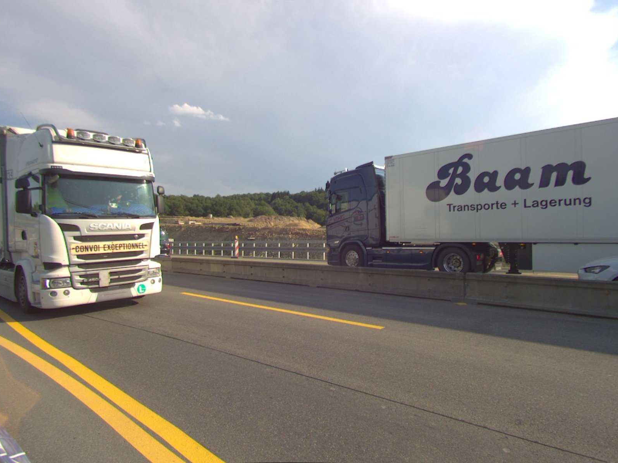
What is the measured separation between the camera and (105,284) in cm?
769

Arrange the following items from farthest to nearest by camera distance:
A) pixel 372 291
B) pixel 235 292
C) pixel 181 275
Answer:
pixel 181 275
pixel 235 292
pixel 372 291

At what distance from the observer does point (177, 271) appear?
15.5m

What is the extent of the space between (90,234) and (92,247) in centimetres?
26

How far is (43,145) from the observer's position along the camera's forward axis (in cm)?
719

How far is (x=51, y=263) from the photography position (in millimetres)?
7086

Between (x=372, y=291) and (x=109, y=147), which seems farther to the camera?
(x=372, y=291)

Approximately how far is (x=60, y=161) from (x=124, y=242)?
194 centimetres

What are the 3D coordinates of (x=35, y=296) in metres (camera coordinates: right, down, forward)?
(-5.16, 1.19, 7.06)

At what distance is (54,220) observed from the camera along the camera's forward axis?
721 centimetres

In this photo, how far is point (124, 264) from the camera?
26.5 feet

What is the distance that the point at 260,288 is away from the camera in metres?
10.5

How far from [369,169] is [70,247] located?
980cm

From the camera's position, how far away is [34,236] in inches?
277

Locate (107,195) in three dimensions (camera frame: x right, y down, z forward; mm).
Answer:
(-4818, -824, 9000)

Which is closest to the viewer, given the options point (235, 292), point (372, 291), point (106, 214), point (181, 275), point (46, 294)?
point (46, 294)

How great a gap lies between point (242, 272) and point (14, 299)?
6.20 m

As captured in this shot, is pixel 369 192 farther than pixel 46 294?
Yes

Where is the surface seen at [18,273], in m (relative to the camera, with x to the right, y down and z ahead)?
(-6.05, 0.86, 7.77)

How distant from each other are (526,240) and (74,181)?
11.7 meters

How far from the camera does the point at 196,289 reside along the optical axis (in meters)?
10.6

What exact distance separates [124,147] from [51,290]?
321cm
